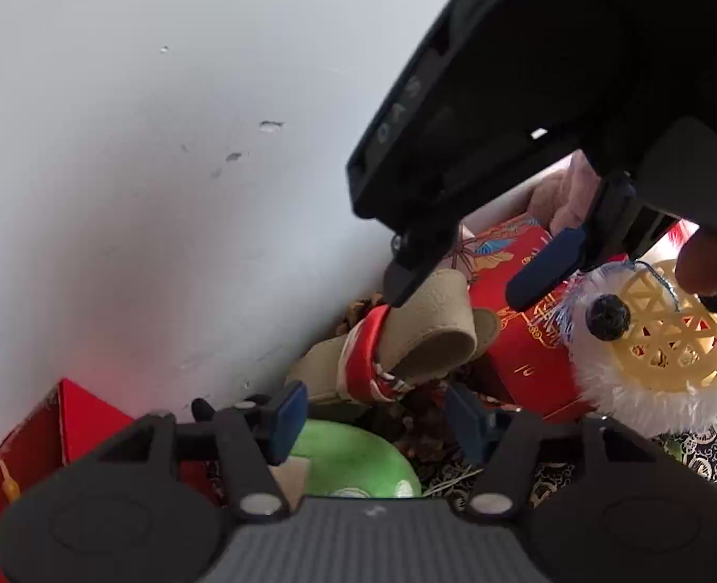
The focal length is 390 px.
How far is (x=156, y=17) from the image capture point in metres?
0.113

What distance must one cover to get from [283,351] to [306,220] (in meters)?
0.088

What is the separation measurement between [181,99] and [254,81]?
0.032m

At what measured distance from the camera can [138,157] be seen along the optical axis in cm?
14.2

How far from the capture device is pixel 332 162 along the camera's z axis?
18.6 centimetres

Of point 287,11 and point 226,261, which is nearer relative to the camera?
point 287,11

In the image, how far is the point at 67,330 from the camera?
6.35 inches

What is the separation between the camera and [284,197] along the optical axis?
185 millimetres

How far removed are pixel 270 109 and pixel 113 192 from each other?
0.258 ft

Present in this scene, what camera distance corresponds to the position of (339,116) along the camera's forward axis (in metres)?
0.175

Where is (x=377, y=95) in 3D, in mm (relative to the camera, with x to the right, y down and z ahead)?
(8, -97, 177)

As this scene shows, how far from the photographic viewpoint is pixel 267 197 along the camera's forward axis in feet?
0.593

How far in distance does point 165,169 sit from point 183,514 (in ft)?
0.467

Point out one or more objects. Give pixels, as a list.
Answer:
- red open box (66, 434)
- green plush (356, 463)
- red scarf (367, 355)

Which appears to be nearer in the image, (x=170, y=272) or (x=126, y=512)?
(x=126, y=512)

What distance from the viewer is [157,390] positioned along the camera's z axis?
209mm

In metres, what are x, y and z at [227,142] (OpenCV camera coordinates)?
(-0.058, -0.065, 0.158)

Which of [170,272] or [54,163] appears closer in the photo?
[54,163]
